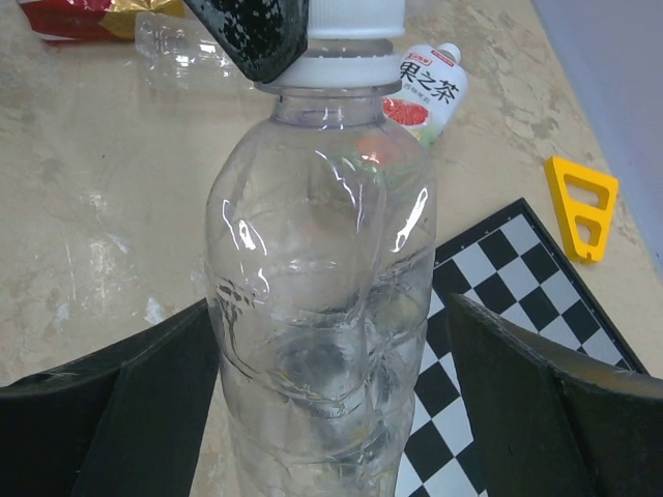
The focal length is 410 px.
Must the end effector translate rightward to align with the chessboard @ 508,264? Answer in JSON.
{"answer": true}
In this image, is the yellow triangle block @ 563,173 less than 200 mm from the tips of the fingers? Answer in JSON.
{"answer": false}
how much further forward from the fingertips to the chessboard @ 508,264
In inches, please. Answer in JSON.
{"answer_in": 6.9}
